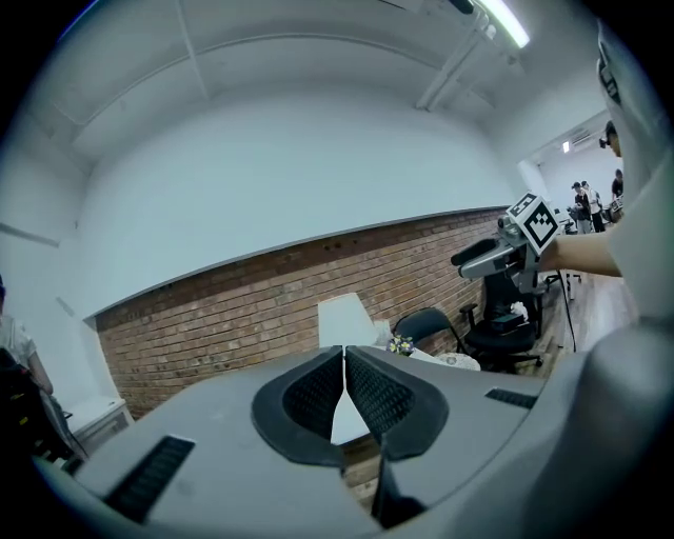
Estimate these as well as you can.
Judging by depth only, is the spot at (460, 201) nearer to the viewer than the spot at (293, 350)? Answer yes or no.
No.
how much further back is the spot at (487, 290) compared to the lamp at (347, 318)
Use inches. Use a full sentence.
Relative to the lamp at (347, 318), the spot at (487, 290) is further back by 28.5 in.
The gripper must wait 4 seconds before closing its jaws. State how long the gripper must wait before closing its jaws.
The gripper must wait 4 seconds.
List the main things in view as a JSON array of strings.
["gripper jaws", "brick wall", "white wall", "ceiling light", "office chair", "dark chair", "small flowers", "hand-held device with a black-and-white marker cube", "people", "wooden floor"]
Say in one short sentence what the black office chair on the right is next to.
The black office chair is next to another dark chair, in front of the brick wall.
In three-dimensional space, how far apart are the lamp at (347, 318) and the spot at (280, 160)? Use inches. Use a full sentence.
The Euclidean distance from the lamp at (347, 318) to the spot at (280, 160) measures 38.1 in.
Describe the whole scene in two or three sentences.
A wide fisheye view shows an indoor room with white upper walls and a band of brick below. Dark gripper jaws fill the lower middle, and an arm on the right reaches toward a device carrying a marker cube. Chairs stand near the brick wall, and several people are visible in the background at the far right.
